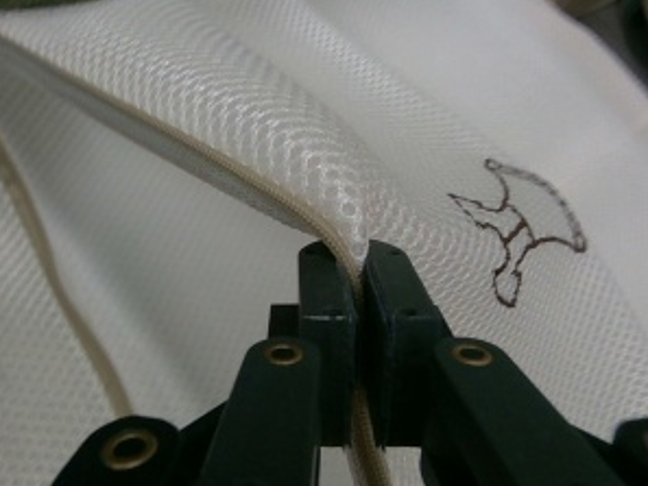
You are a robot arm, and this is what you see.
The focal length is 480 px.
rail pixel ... not in view
